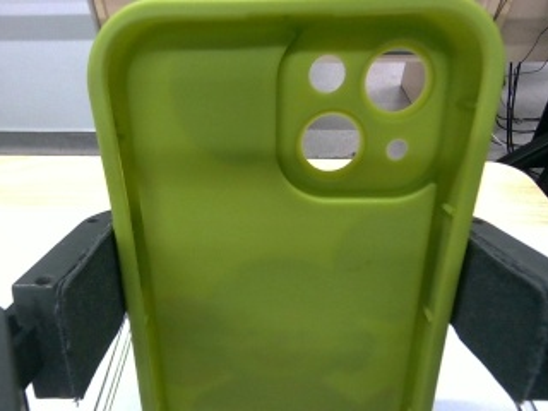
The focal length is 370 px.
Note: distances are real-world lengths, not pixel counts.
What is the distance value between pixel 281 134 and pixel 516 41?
54.56 inches

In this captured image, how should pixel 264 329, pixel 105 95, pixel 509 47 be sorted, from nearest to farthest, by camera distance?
pixel 105 95
pixel 264 329
pixel 509 47

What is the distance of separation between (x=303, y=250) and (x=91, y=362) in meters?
0.048

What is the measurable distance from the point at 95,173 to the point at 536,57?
136.8 centimetres

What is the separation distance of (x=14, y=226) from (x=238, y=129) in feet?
0.736

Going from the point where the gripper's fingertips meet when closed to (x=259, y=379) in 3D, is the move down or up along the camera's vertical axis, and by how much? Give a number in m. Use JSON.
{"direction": "down", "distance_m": 0.038}

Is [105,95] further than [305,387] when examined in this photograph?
No

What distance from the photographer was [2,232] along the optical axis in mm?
225

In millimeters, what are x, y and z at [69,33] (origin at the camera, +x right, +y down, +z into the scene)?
(-652, -549, 1131)

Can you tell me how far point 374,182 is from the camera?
3.21 inches

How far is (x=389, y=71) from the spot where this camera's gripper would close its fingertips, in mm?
2085

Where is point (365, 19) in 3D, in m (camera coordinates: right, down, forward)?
(0.017, -0.035, 0.070)

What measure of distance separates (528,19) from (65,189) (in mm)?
1331

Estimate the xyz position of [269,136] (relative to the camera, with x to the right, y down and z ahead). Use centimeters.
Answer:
(-0.1, -1.4, 7.7)

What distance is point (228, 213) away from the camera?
0.081 meters

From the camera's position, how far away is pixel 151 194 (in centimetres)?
7.9

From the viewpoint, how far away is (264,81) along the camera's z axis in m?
0.073

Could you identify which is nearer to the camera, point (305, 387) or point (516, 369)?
point (516, 369)

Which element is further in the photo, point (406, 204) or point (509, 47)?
point (509, 47)

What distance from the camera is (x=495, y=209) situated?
27.5 centimetres

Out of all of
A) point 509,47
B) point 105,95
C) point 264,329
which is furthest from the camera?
point 509,47

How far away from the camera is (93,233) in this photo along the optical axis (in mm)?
74

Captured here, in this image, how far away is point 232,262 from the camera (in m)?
0.085

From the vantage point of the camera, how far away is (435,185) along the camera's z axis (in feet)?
0.269

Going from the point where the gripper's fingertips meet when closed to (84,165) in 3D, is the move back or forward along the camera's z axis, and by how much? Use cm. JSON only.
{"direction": "forward", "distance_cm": 19.9}

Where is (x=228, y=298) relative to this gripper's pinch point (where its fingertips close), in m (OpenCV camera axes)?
(-0.011, 0.016, -0.026)

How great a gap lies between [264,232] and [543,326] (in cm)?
5.2
